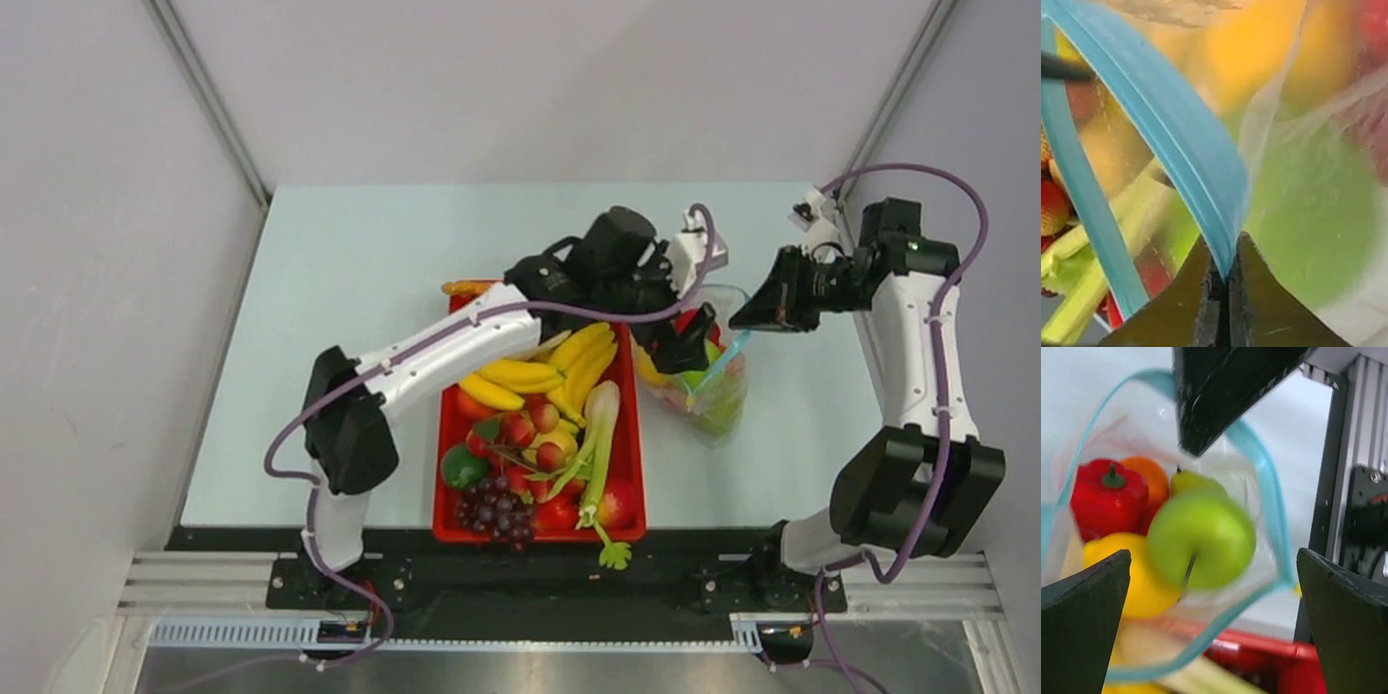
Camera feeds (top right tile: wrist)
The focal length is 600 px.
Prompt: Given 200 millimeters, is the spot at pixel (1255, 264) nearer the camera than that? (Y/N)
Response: Y

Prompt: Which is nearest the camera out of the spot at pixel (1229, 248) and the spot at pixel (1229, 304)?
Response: the spot at pixel (1229, 304)

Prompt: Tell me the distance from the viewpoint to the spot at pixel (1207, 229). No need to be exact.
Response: about 127 millimeters

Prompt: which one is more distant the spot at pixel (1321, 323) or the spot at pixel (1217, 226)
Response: the spot at pixel (1217, 226)

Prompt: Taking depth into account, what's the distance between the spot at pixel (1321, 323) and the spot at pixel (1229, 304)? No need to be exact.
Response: about 19 millimeters

